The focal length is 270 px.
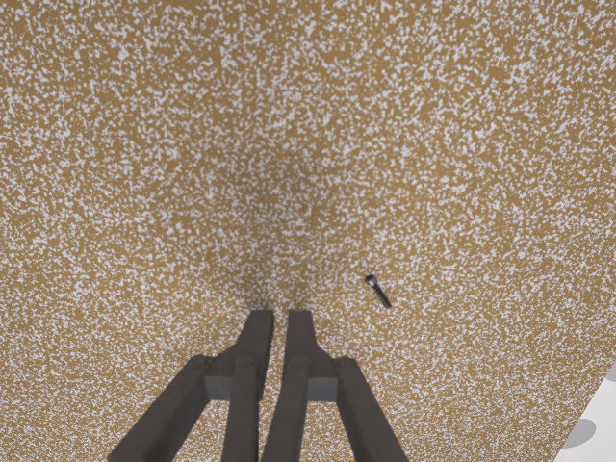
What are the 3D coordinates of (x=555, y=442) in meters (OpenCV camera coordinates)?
(0.139, 0.119, 0.151)

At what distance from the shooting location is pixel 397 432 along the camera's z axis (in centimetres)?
14.5

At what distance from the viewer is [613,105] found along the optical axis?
0.09 meters

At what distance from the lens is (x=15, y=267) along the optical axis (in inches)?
4.16

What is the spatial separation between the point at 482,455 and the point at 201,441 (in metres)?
0.16

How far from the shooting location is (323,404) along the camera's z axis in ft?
0.45

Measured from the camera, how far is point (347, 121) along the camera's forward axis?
8.9 cm

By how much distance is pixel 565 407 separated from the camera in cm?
14.1

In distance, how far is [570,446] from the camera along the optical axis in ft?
0.51

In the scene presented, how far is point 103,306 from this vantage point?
0.370 feet

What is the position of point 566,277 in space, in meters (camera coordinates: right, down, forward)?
(0.108, 0.020, 0.112)

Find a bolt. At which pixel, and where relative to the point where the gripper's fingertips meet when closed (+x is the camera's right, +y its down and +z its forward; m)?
(377,290), offset (0.039, -0.014, -0.007)
